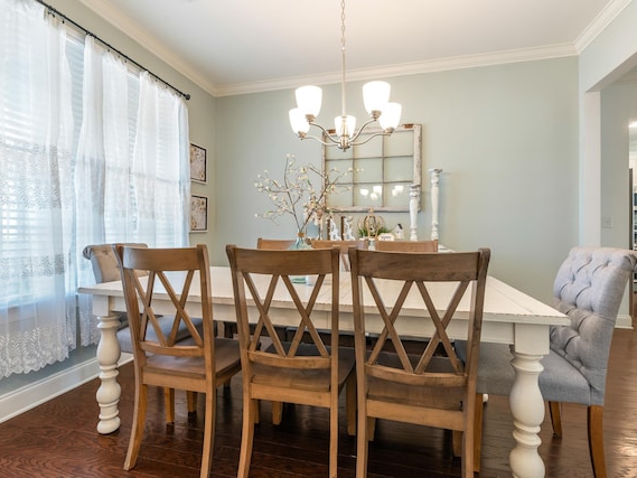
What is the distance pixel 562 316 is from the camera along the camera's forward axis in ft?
3.71

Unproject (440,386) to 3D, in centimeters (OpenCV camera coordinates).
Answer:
(43, 53, 120)

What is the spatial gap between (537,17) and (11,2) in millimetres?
3708

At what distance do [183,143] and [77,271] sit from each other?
66.3 inches

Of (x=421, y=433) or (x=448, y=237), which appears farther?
(x=448, y=237)

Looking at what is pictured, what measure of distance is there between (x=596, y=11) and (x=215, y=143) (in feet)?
12.7

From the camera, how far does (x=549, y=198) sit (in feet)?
11.0

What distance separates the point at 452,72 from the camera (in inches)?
139

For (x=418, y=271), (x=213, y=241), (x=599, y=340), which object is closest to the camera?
(x=418, y=271)

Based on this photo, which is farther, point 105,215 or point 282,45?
point 282,45

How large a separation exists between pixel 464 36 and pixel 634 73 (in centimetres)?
201

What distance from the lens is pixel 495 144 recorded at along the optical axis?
344 cm

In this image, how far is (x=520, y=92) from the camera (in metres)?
3.39

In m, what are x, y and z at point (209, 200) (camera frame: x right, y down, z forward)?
(-1.32, -0.46, 4.09)

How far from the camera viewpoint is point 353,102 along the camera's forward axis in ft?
12.3

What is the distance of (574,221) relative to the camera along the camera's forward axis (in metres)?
3.29

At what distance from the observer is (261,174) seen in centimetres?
405

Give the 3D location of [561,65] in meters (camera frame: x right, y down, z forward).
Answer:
(2.37, -1.69, 3.30)

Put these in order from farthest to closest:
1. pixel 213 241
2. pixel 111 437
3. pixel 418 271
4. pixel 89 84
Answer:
pixel 213 241
pixel 89 84
pixel 111 437
pixel 418 271

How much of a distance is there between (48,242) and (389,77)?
3.39 meters

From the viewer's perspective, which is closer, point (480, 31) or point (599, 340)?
point (599, 340)

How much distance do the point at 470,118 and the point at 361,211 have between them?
4.81ft

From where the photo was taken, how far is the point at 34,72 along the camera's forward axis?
201 centimetres
